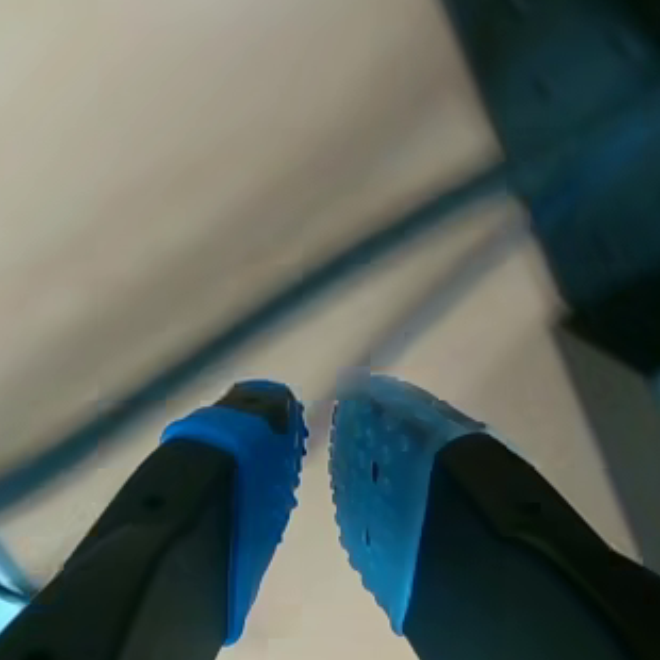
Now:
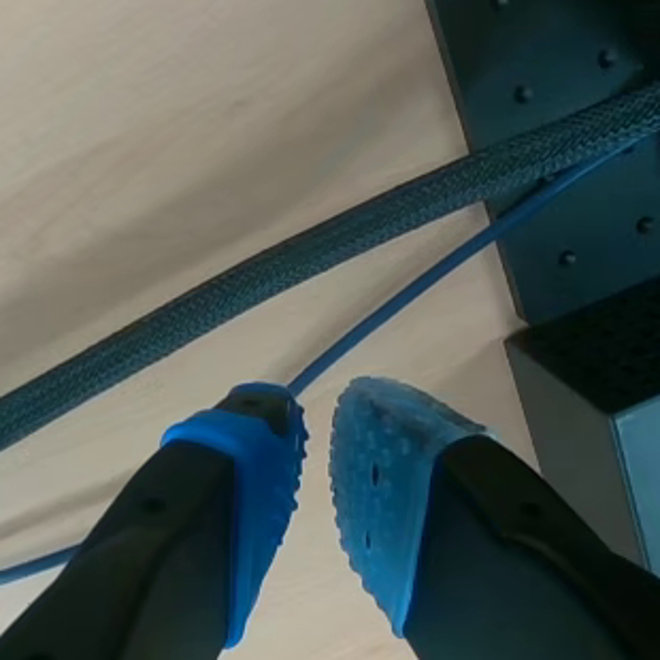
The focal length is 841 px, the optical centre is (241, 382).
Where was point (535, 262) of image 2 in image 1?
[570, 246]
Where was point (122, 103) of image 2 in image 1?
[167, 133]
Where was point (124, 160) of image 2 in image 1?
[173, 186]
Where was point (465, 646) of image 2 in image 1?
on the gripper
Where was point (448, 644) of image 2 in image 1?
on the gripper
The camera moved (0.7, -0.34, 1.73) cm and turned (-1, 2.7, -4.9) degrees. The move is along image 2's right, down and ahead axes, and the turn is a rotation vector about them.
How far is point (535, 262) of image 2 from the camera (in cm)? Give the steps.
Match in image 1: (570, 246)
Lens distortion: small
With the camera's turn undone = (570, 246) rotated by (1, -2.7, 4.9) degrees = (537, 260)
Parallax in x = 537 - 535 = 2 px, too small to triangulate
Depth ~ 30.9 cm
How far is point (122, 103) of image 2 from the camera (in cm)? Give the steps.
Match in image 1: (167, 133)
Lens distortion: small
With the camera's turn undone = (167, 133) rotated by (1, -2.7, 4.9) degrees = (149, 109)
Parallax in x = 149 - 122 = 27 px
Pixels from centre = 149 - 241 = -92 px
Depth = (focal length * move right - pixels from centre * move ahead) / parallax = (841 * 0.7 - (-92) * 1.73) / 27 = (588.7 - (-159.16)) / 27 = 747.86 / 27 = 27.7 cm
